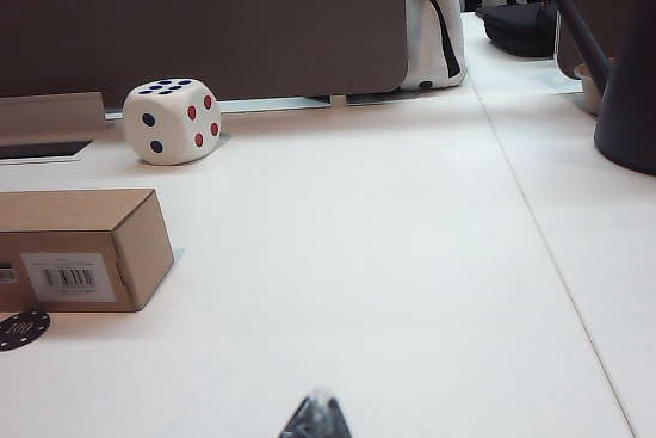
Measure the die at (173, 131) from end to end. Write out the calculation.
Actual size ≈ 10.8 cm
Opposite edges: (167, 78), (177, 165)
Size in the image = √((177 - 167)² + (165 - 78)²) = 88 px
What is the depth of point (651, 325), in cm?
34.0
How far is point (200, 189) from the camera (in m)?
0.565
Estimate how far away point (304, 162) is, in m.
0.608
